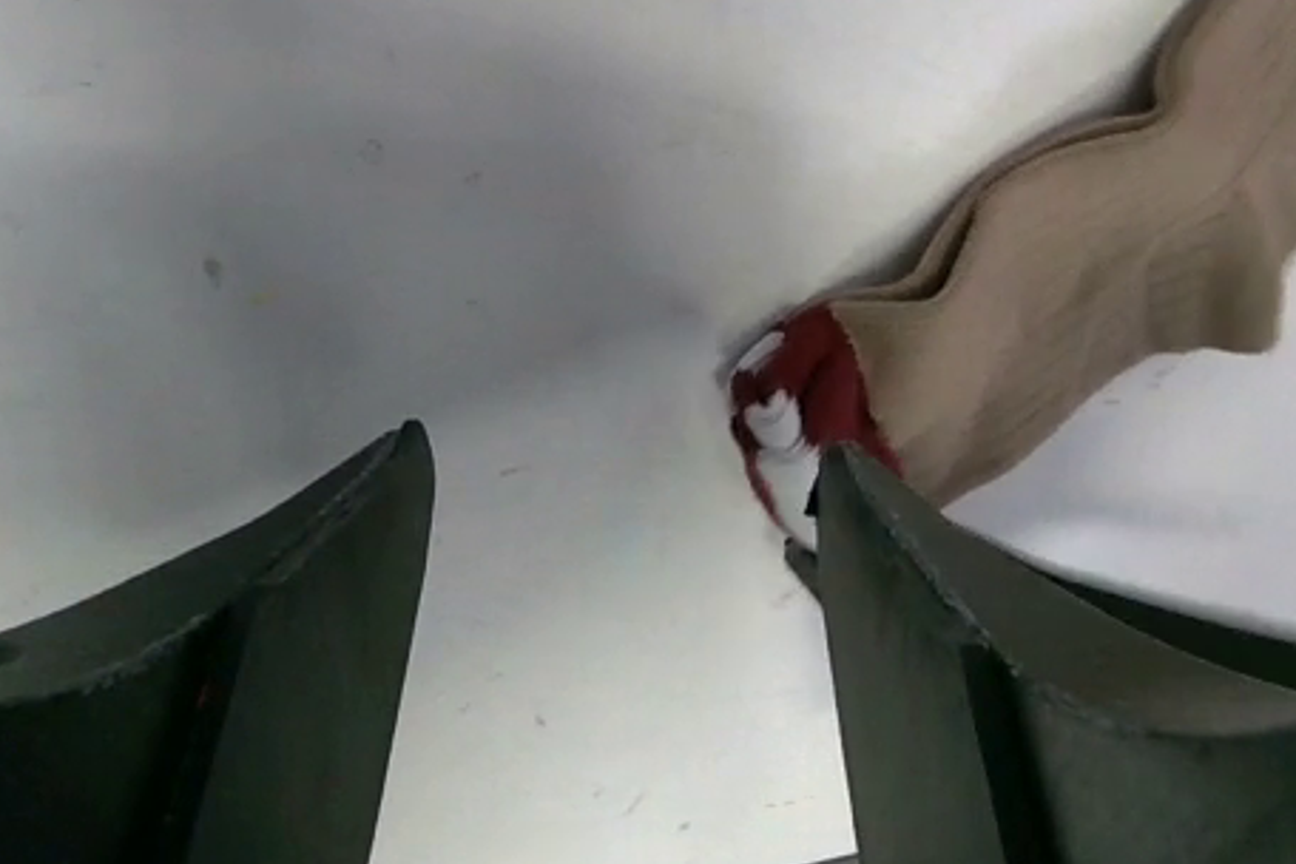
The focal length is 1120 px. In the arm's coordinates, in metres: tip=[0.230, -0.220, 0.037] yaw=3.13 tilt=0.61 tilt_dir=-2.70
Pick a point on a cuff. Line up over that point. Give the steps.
Cuff: at (802, 390)
Spot straight below the gripper: (531, 351)
Offset right in the image ~ 0.045 m
Offset up in the image ~ -0.019 m
Image right, in the arm's axes = (cos(yaw), sin(yaw)) = (cos(3.13), sin(3.13)) = (-1.000, 0.012)
Image up, in the arm's axes = (-sin(yaw), cos(yaw)) = (-0.012, -1.000)
Move = offset right * image right + offset up * image up = 0.045 * (-1.000, 0.012) + (-0.019) * (-0.012, -1.000) = (-0.045, 0.020) m
Goal = tip + move = (0.230, -0.220) + (-0.045, 0.020) = (0.185, -0.200) m
Length of the move = sqrt((-0.045)**2 + 0.020**2) = 0.049 m
Lined up before moving (within 0.02 m)? 0.049 >= 0.02, so no
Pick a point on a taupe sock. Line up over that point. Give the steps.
Taupe sock: at (1183, 194)
Spot straight below the gripper: (531, 351)
Offset right in the image ~ 0.138 m
Offset up in the image ~ -0.006 m, after correcting for the viewing angle (in raw pixels, the point is above the landing spot)
Image right, in the arm's axes = (cos(yaw), sin(yaw)) = (cos(3.13), sin(3.13)) = (-1.000, 0.012)
Image up, in the arm's axes = (-sin(yaw), cos(yaw)) = (-0.012, -1.000)
Move = offset right * image right + offset up * image up = 0.138 * (-1.000, 0.012) + (-0.006) * (-0.012, -1.000) = (-0.138, 0.008) m
Goal = tip + move = (0.230, -0.220) + (-0.138, 0.008) = (0.092, -0.212) m
Length of the move = sqrt((-0.138)**2 + 0.008**2) = 0.138 m
Lined up before moving (within 0.02 m)? 0.138 >= 0.02, so no
